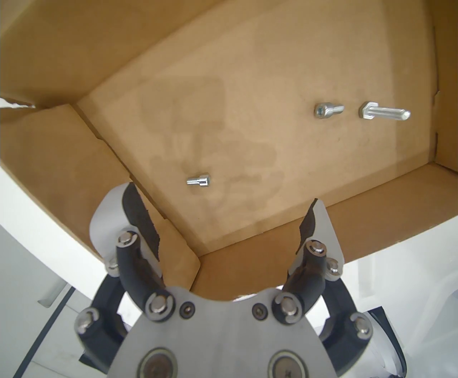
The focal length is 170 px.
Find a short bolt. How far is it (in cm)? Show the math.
Position in the image: (328, 110)
Endpoints: (314, 111), (344, 108)
Apparent size = sqrt((344 - 314)^2 + (111 - 108)^2) = 30 px
Physical size: about 2.5 cm
Distance = focal length * physical size / apparent size = 170 * 2.5 / 30 = 14.2 cm
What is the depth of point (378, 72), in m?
0.128
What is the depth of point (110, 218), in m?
0.090
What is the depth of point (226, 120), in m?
0.145
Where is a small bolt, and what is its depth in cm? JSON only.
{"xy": [199, 180], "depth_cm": 16.3}
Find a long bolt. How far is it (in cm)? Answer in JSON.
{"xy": [385, 112], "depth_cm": 12.1}
